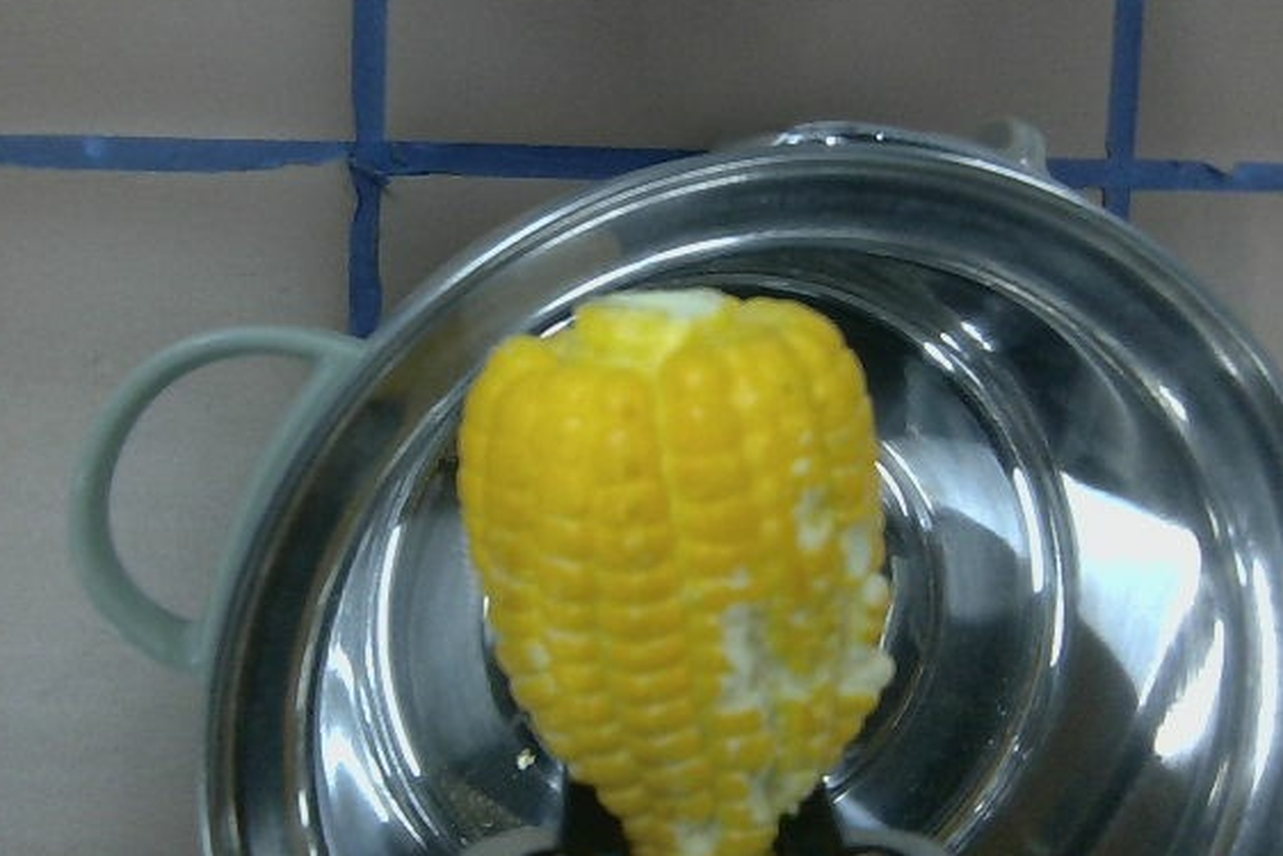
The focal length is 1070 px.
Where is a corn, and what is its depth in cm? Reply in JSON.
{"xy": [674, 567], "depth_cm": 11.9}
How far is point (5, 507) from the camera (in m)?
0.325
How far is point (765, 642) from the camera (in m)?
0.124
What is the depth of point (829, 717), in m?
0.131
